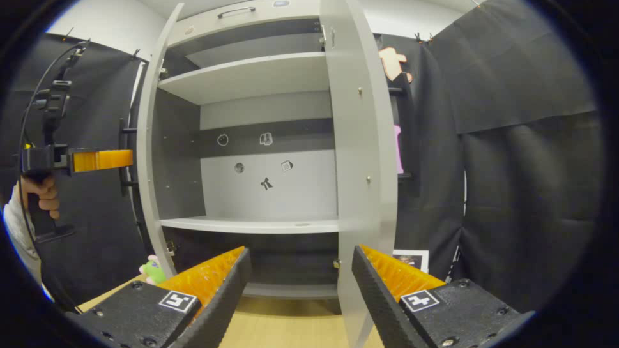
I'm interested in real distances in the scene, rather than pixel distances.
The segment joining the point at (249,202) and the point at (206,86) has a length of 18 in.
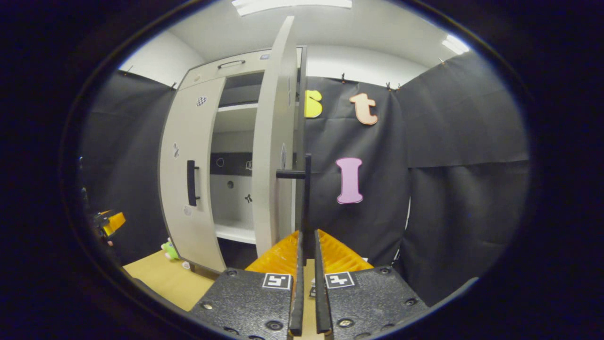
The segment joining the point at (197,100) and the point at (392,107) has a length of 46 in.
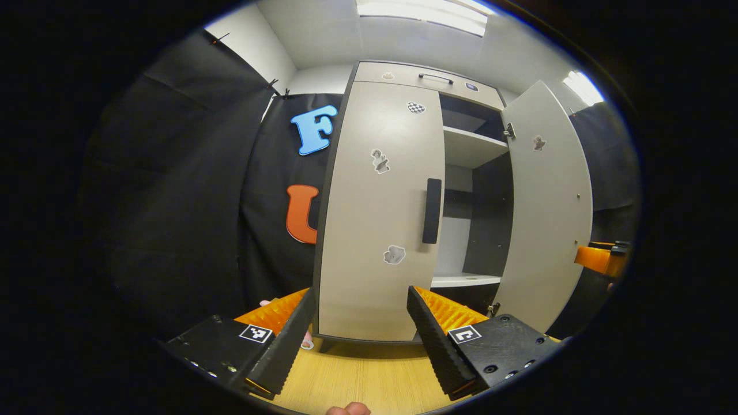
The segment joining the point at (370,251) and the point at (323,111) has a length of 36 in.
